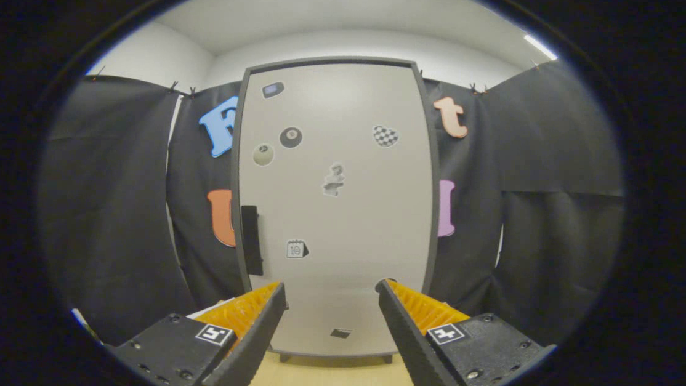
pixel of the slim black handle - (x=250, y=239)
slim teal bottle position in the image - not in view
